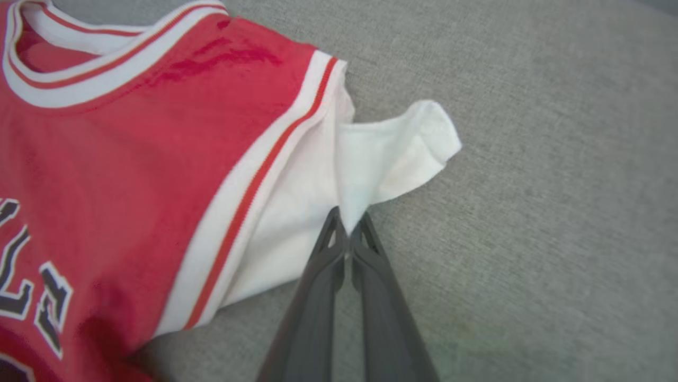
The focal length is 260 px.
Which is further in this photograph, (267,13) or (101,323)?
(267,13)

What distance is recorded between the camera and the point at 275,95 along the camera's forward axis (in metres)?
0.115

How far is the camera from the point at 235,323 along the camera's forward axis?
10.7 cm

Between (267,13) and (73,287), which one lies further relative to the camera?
(267,13)

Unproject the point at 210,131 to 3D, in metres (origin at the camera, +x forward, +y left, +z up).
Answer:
(0.110, 0.055, 0.025)

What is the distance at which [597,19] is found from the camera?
4.99 inches

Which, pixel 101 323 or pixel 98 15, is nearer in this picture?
pixel 101 323

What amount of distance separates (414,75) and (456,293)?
0.098m

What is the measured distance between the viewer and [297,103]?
113mm

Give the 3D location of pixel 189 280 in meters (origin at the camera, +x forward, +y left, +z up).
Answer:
(0.097, 0.056, -0.035)

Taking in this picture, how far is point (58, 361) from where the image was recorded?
0.093 metres

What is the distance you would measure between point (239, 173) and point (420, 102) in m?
0.083

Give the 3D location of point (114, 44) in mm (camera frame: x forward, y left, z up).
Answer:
(134, 120, 79)

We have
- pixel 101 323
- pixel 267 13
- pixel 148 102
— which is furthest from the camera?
pixel 267 13

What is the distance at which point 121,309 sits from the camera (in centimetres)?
9.5

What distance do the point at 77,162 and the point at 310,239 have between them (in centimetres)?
11.2

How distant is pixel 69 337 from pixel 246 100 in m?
0.116

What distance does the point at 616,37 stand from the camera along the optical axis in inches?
4.85

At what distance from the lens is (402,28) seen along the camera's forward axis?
129mm

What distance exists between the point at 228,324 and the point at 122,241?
0.053 metres

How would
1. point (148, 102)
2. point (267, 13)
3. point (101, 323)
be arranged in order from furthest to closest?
point (267, 13) > point (148, 102) > point (101, 323)

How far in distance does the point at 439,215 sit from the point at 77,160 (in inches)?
6.40

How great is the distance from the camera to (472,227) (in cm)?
10.5
